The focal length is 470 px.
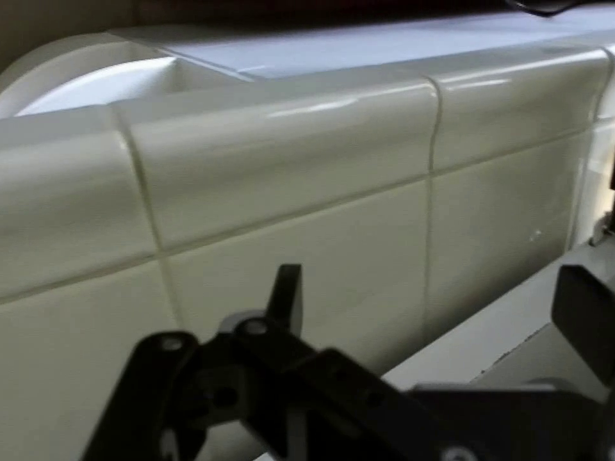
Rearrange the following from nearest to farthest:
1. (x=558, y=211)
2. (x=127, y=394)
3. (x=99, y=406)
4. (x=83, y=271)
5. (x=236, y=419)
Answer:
(x=127, y=394) < (x=236, y=419) < (x=83, y=271) < (x=99, y=406) < (x=558, y=211)

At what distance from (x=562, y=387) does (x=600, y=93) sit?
8.37 inches

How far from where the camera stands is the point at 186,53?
0.468 meters

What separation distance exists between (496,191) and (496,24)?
0.339 m

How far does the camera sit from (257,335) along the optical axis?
0.373ft

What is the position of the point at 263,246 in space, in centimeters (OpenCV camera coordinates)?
(-2.1, 0.8, 23.3)

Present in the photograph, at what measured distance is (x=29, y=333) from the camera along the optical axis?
0.643 ft

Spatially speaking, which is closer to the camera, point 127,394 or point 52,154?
point 127,394

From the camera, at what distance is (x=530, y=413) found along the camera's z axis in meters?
0.087

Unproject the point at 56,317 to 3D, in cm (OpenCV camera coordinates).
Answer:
(-10.2, 3.5, 19.9)

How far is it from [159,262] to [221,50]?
31.4 centimetres

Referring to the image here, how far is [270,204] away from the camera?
225 mm

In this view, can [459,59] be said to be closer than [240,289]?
No

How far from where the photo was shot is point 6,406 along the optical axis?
20.3 centimetres

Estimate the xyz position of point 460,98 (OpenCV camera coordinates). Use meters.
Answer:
(0.084, -0.073, 0.254)

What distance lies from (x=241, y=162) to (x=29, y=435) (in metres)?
0.150

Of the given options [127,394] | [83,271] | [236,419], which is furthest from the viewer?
[83,271]

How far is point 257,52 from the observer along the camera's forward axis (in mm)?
436

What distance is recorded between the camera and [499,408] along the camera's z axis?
0.088 metres

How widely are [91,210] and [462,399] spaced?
155 millimetres

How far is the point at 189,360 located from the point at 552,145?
29.8 cm

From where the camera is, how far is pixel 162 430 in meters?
0.084

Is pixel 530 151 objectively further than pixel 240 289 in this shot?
Yes
